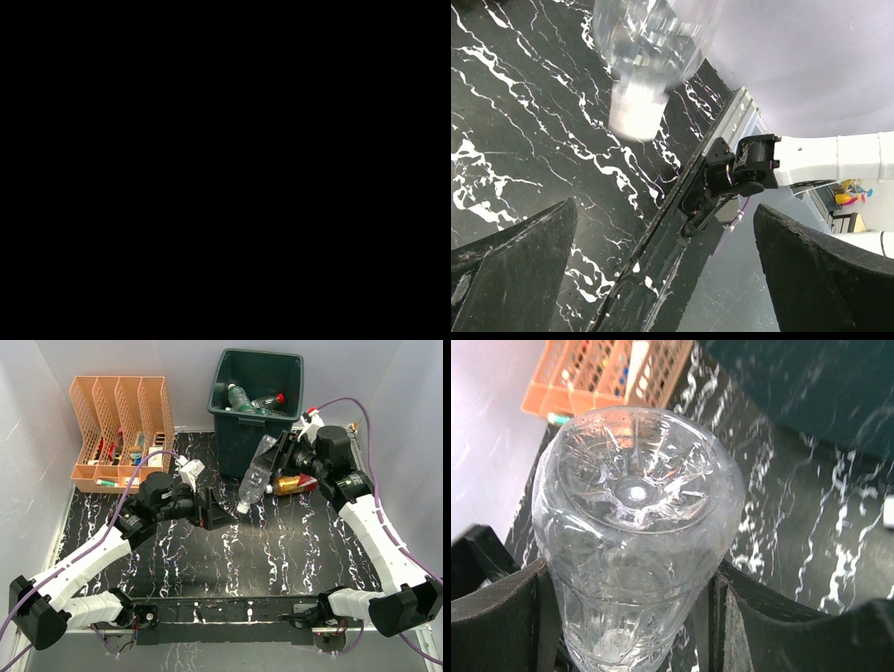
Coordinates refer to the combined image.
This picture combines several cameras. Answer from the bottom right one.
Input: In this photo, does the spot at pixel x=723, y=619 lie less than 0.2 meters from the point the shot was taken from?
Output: yes
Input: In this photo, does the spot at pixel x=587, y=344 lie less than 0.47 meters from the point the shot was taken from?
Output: no
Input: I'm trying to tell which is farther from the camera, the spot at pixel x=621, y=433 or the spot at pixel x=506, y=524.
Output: spot at pixel x=506, y=524
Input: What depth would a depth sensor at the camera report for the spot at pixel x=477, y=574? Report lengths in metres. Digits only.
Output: 0.275
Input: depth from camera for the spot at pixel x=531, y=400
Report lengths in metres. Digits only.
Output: 0.707
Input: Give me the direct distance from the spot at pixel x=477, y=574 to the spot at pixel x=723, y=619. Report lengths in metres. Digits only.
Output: 0.266
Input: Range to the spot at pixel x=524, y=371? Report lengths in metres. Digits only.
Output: 0.755
